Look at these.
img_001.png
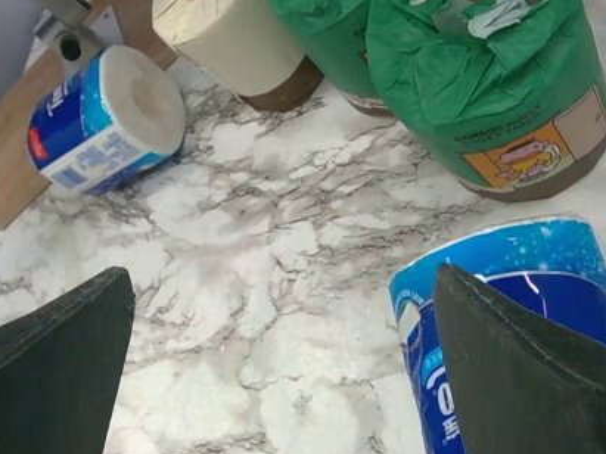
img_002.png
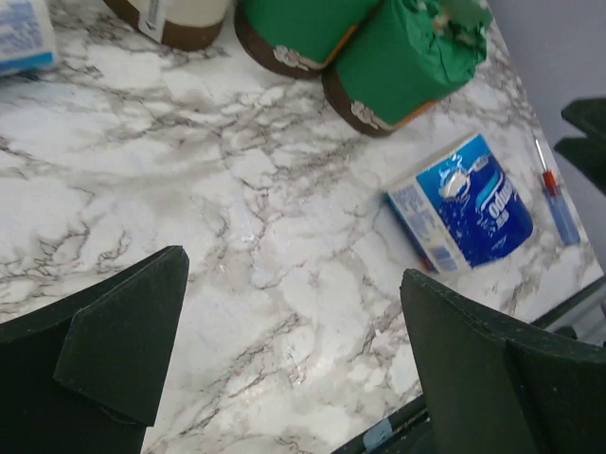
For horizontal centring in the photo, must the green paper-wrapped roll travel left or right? left
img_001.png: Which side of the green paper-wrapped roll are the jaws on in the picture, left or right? left
